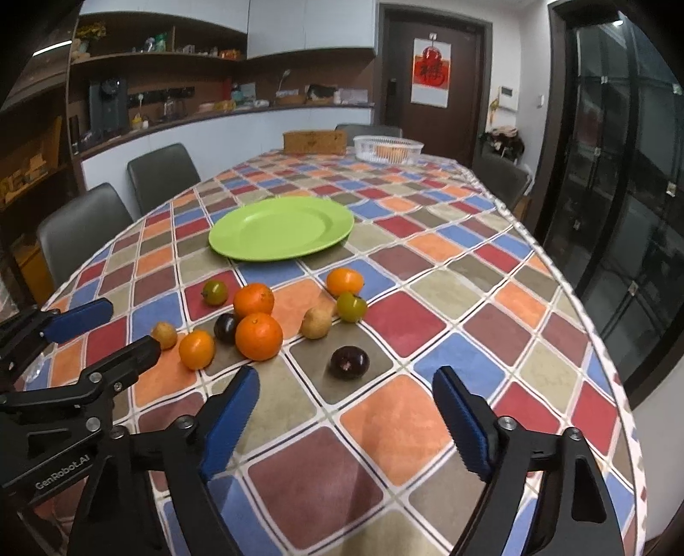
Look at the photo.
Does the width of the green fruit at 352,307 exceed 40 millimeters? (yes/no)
No
